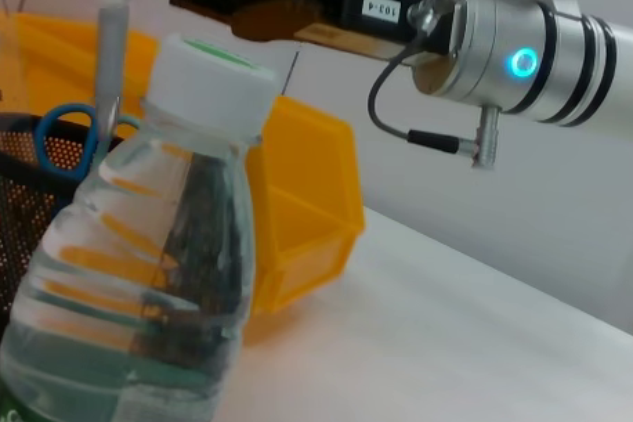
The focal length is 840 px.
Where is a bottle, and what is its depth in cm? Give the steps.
Location: (129, 312)
Endpoints: (34, 254), (246, 315)
Size in the image = √((246 − 34)² + (315 − 254)²) = 221 px
Actual size ≈ 5.5 cm
Depth = focal length × actual size / size in the image = 840 × 5.5 / 221 = 20.9 cm
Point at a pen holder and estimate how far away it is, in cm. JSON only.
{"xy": [10, 198], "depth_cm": 31.6}
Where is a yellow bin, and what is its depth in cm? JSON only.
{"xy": [304, 166], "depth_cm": 55.9}
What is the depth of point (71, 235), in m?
0.207
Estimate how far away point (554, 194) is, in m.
0.859
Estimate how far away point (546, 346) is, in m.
0.663
